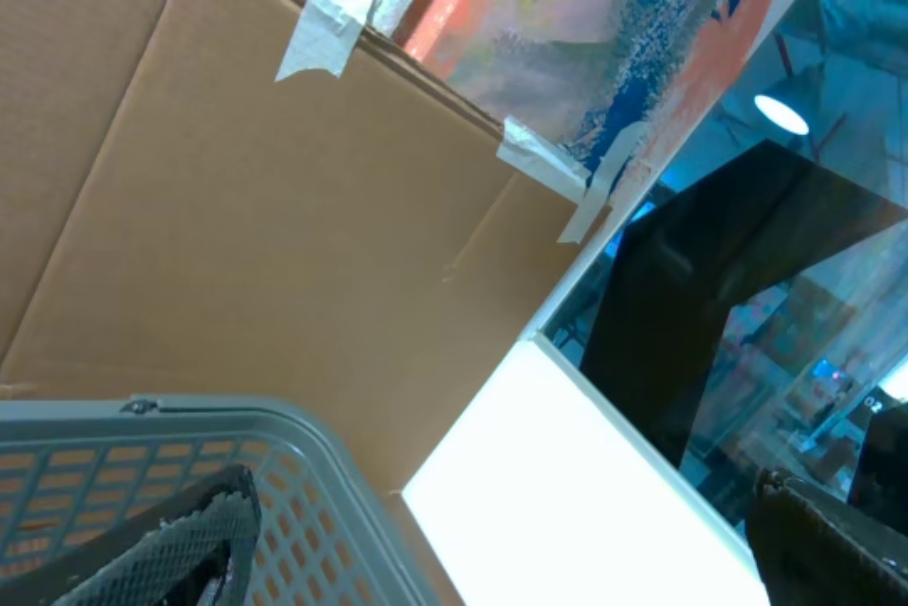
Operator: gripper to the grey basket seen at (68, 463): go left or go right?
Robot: Left
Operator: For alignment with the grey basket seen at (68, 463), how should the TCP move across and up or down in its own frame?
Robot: 31.3 centimeters left; 20.5 centimeters down
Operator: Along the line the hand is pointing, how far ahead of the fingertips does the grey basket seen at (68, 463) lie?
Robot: 22.9 centimeters
